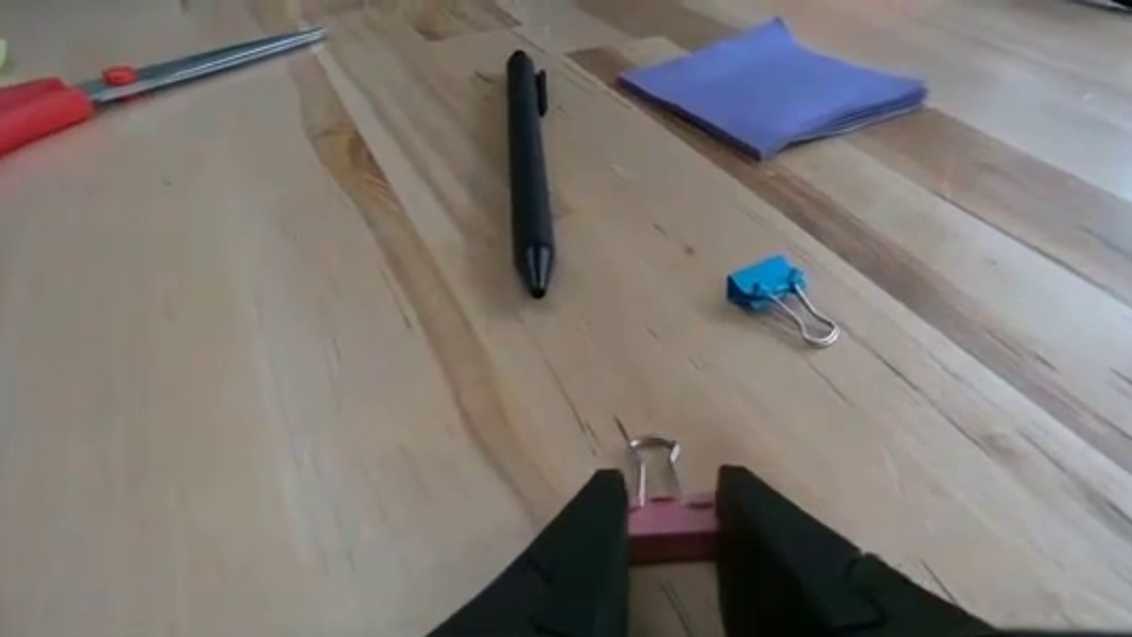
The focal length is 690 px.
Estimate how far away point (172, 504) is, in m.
0.115
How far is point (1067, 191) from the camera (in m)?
0.189
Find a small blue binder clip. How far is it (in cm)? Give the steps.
Pixel: (771, 282)
Opposite edges: (741, 271), (832, 320)
Size in pixels = √((832 - 741)² + (320 - 271)²) = 103 px
True size ≈ 2.3 cm
Distance from the camera = focal length · true size / size in pixels = 690 · 2.3 / 103 = 15.4 cm
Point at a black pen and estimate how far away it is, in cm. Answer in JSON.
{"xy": [525, 85], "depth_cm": 22.4}
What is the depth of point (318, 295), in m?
0.156
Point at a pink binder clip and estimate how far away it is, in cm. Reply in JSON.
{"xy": [671, 519], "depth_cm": 10.8}
